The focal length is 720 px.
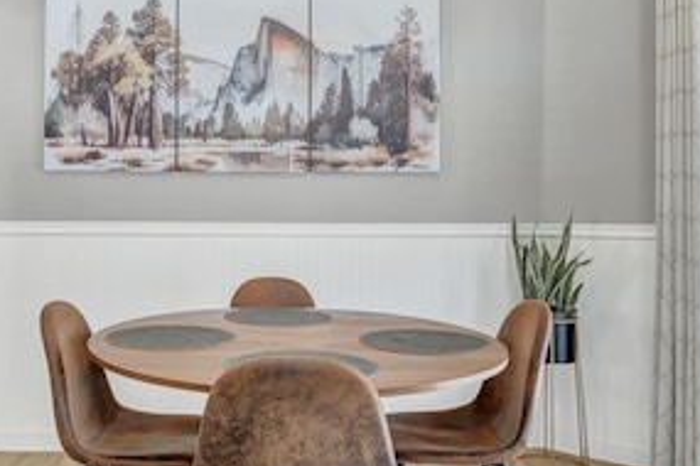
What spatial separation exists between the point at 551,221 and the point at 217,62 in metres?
1.77

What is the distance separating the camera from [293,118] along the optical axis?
343 cm

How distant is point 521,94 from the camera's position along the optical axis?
357 cm

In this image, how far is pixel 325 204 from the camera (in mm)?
3488

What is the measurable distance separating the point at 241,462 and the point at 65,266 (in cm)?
227

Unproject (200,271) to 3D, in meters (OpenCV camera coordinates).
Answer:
(-0.72, 0.18, 3.40)

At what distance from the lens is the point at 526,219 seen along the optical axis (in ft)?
11.7

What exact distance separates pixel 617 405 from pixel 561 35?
175 cm

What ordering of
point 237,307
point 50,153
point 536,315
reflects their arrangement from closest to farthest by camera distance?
point 536,315 < point 237,307 < point 50,153

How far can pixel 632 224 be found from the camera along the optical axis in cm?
335

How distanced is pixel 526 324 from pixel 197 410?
6.25 ft

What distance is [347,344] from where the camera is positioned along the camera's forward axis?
2.03 m

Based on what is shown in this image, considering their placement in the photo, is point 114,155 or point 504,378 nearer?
point 504,378

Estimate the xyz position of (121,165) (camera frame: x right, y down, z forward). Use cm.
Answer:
(-109, -32, 337)

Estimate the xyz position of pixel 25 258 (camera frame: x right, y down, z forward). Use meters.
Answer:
(-1.55, 0.12, 3.33)

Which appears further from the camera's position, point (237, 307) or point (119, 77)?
point (119, 77)

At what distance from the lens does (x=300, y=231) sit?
3429 mm

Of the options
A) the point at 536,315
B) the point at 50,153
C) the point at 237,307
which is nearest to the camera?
the point at 536,315

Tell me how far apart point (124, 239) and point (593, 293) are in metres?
2.21

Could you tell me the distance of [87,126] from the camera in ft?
11.0

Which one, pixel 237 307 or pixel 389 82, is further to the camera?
pixel 389 82

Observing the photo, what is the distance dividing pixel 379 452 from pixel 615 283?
2272 mm

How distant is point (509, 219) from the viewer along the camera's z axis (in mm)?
3570
